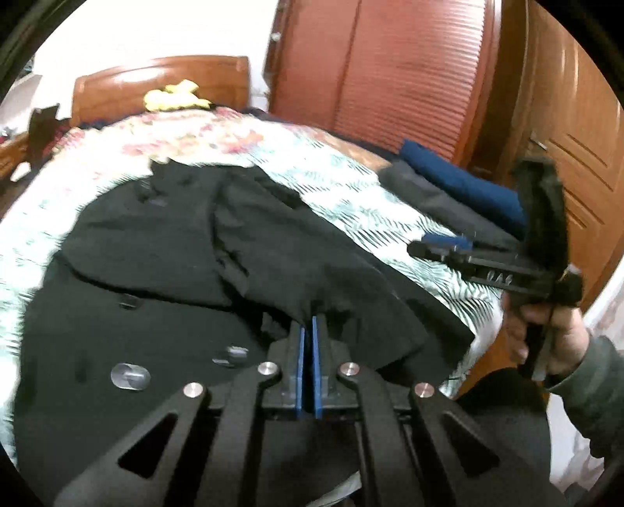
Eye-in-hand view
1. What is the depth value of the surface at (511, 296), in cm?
16.1 cm or so.
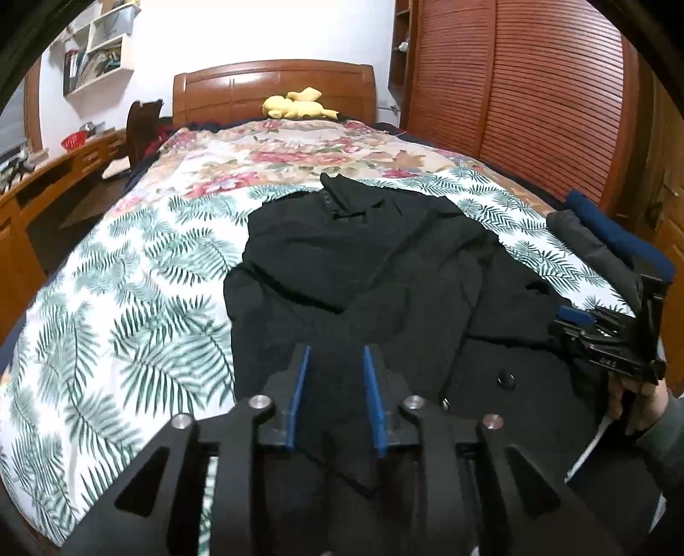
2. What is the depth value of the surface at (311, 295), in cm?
29.5 cm or so.
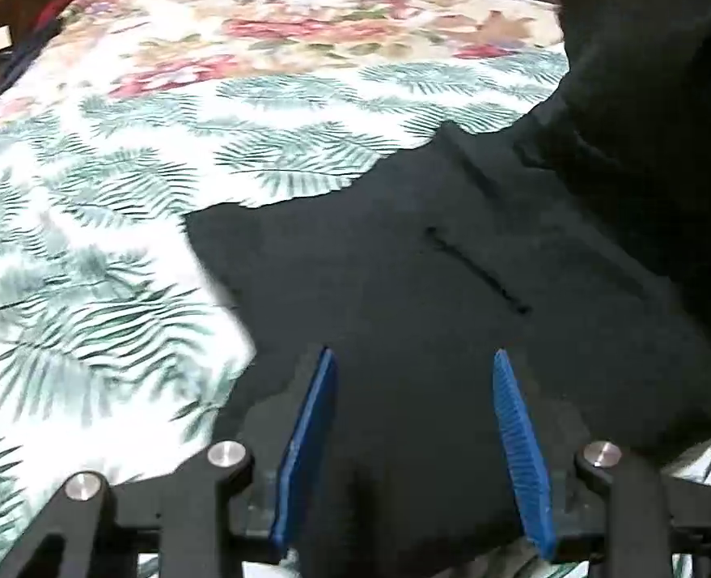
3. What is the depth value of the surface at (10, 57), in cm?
95.7 cm or so.
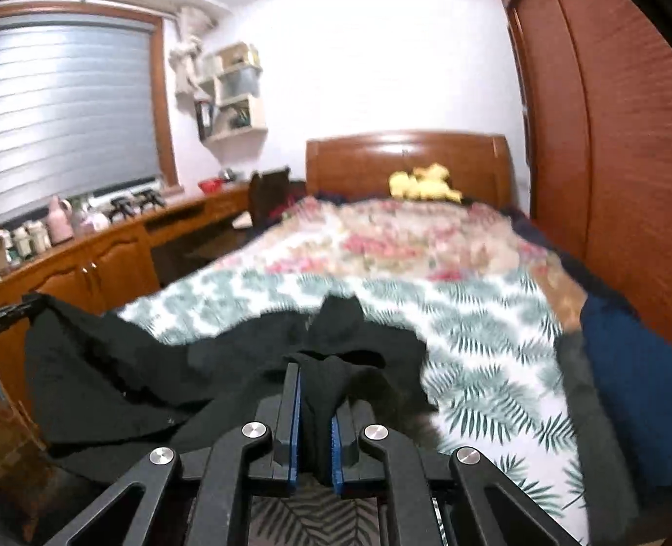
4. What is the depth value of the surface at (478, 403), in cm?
39.6 cm or so.
